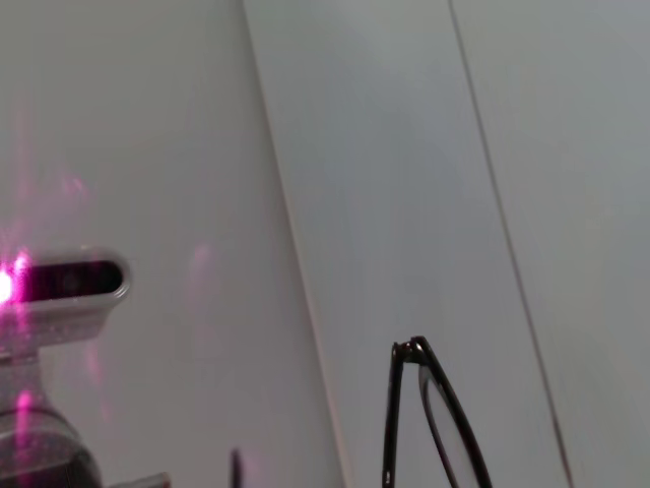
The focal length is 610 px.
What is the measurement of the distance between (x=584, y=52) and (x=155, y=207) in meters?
0.511

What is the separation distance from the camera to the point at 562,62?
410mm

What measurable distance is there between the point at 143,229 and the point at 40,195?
4.53 inches

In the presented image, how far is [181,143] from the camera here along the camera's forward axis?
2.434 feet

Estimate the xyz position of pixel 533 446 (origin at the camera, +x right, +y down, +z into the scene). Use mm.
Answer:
(165, 164, 506)

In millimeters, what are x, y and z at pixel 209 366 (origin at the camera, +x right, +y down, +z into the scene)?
(-148, 146, 749)

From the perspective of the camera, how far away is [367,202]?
2.091ft

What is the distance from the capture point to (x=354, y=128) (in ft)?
2.061

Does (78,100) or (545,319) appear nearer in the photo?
(545,319)

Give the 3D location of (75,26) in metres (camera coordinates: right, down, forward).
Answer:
(-0.284, -0.243, 0.688)

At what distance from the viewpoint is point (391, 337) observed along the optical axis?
25.60 inches

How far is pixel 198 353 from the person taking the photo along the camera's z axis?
745 mm

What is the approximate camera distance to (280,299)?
79.2 cm

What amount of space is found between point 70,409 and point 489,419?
456 mm

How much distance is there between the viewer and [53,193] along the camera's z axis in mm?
691

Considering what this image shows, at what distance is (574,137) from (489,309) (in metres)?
0.165

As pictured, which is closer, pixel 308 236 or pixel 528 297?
pixel 528 297

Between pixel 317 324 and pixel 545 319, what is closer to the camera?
pixel 545 319

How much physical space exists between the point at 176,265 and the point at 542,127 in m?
0.470

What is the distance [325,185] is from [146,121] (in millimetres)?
223

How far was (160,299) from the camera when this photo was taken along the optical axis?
0.735m
